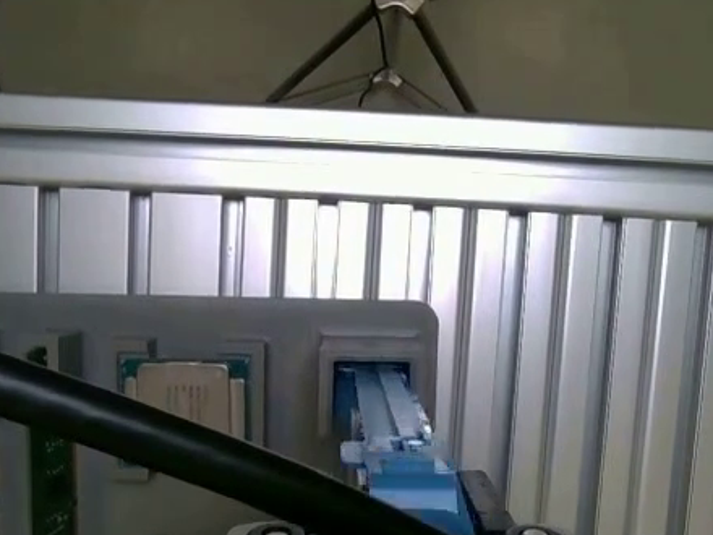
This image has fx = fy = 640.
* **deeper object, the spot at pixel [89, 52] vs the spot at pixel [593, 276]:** The spot at pixel [89, 52]
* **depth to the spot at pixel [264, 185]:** 27.1 cm
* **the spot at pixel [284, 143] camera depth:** 27.4 cm
